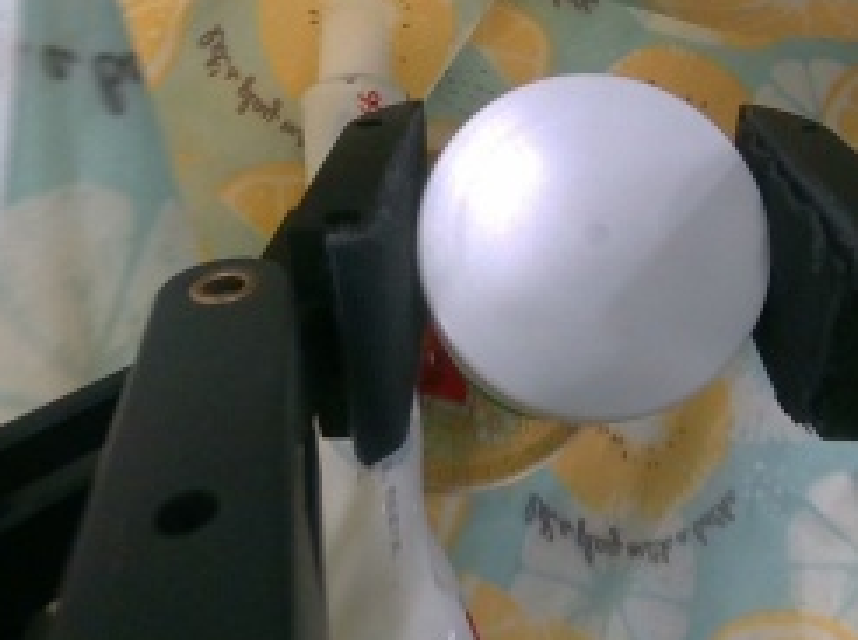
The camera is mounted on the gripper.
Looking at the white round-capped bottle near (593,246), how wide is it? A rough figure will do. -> About 38 mm
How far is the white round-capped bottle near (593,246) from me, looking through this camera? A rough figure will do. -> About 76 mm
